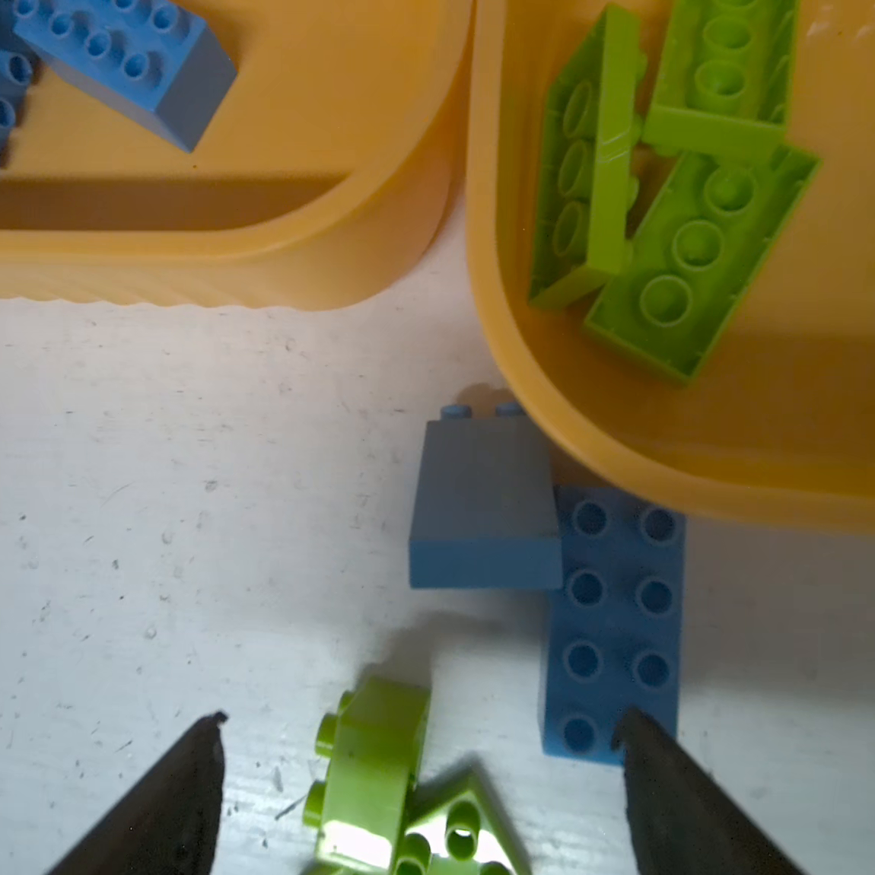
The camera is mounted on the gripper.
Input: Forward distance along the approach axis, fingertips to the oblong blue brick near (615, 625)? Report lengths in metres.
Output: 0.032
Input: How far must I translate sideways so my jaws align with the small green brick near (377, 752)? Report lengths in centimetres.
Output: left by 1.0
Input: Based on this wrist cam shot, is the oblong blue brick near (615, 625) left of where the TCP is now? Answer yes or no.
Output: no
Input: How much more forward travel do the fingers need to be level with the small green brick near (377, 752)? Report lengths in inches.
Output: 0.7
